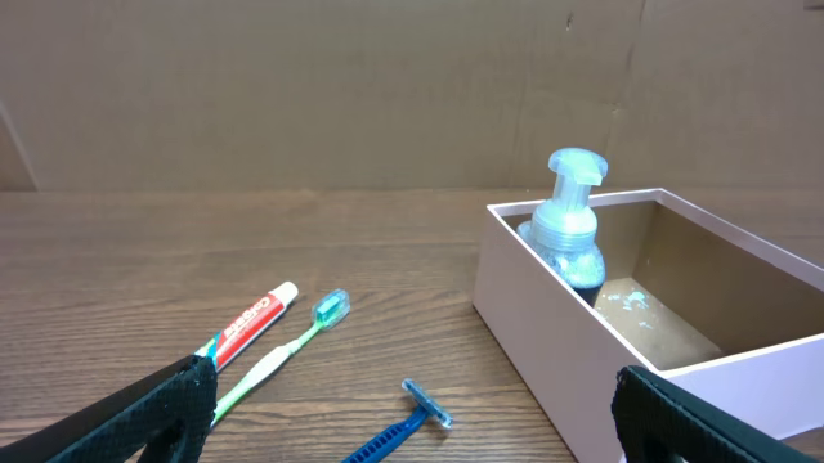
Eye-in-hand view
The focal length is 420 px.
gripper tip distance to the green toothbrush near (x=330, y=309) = 27 centimetres
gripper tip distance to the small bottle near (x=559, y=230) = 21 centimetres
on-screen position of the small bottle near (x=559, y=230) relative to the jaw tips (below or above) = above
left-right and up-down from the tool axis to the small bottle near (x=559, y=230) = 10 centimetres right / 5 centimetres down
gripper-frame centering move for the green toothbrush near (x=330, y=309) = 7 centimetres left / 14 centimetres down
